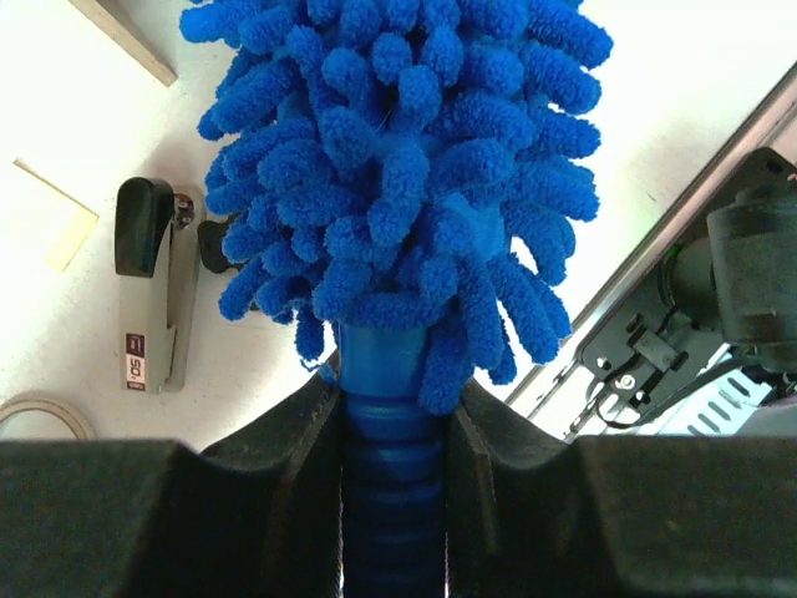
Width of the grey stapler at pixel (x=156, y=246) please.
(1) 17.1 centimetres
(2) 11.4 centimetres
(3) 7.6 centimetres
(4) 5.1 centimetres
4
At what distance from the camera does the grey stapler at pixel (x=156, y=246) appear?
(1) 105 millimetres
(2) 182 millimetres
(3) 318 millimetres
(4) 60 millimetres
3
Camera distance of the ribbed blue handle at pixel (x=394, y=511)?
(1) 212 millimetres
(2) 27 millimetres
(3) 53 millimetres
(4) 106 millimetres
4
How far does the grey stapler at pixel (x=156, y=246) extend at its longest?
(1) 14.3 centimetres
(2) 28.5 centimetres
1
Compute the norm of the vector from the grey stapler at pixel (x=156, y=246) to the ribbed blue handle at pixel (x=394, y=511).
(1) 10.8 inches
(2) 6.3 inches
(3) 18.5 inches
1
